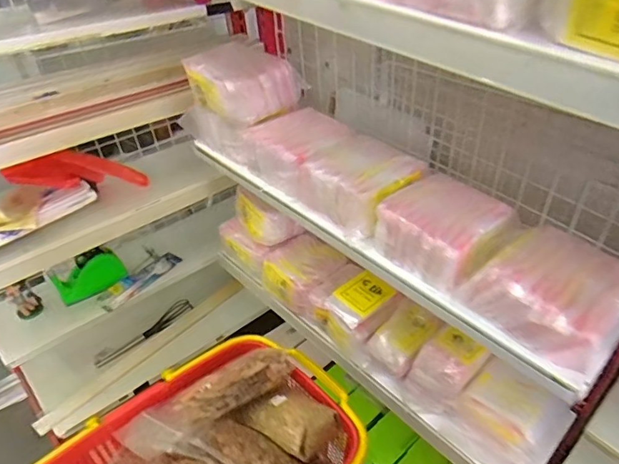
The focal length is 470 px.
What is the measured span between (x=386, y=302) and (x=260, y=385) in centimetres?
41.2

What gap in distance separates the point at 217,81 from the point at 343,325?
52.3cm

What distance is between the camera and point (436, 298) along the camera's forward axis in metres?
0.68

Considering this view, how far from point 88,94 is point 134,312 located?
686 mm

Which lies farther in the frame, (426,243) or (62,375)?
(62,375)

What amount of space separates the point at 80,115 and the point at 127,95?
0.13 m

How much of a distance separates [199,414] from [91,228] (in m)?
0.79

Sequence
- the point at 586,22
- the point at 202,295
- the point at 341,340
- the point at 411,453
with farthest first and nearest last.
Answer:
the point at 202,295 → the point at 411,453 → the point at 341,340 → the point at 586,22

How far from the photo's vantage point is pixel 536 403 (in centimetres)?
76.6

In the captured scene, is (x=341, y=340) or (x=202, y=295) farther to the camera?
(x=202, y=295)

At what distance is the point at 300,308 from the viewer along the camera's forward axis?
107.8cm

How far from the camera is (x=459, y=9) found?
45.7 centimetres

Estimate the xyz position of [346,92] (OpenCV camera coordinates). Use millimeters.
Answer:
(86, -307, 1044)

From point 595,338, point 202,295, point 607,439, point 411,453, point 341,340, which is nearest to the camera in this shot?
point 595,338

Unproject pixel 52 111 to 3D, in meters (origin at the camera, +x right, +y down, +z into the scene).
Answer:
(-0.585, -0.278, 1.198)

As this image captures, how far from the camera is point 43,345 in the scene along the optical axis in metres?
1.37

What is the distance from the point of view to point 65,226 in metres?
1.23

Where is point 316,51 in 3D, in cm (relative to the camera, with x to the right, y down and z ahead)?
(2.0, -38.8, 103.0)

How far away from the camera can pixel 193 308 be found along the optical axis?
5.458ft

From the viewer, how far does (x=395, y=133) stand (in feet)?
3.29

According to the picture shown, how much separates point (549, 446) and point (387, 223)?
18.85 inches

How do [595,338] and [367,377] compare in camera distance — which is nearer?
[595,338]

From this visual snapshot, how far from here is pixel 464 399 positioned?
80.6cm
